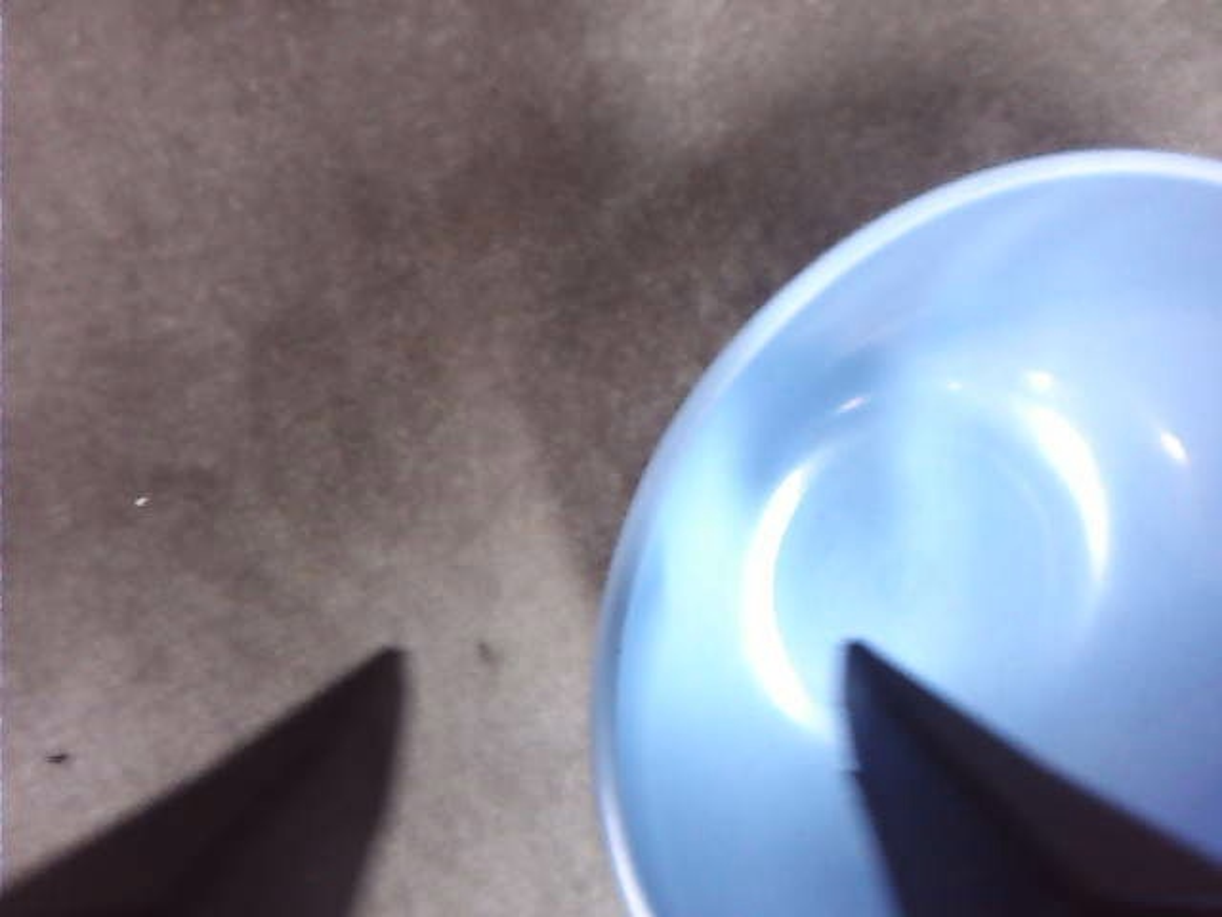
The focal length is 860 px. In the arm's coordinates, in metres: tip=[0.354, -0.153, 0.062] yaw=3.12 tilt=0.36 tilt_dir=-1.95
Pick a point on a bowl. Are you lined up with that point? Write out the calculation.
Bowl: at (955, 533)
Where the gripper would land: (632, 668)
Error right in the picture ≈ 0.063 m
Error up in the picture ≈ 0.014 m
Picture right, in the arm's axes = (cos(yaw), sin(yaw)) = (cos(3.12), sin(3.12)) = (-1.000, 0.022)
Picture up, in the arm's axes = (-sin(yaw), cos(yaw)) = (-0.022, -1.000)
Move = error right × picture right + error up × picture up = 0.063 × (-1.000, 0.022) + 0.014 × (-0.022, -1.000) = (-0.063, -0.013) m
New position = tip + move = (0.354, -0.153) + (-0.063, -0.013) = (0.291, -0.166) m
Length of the move = √((-0.063)² + (-0.013)²) = 0.064 m
Lined up (within 0.02 m)? 0.064 ≥ 0.02, so no
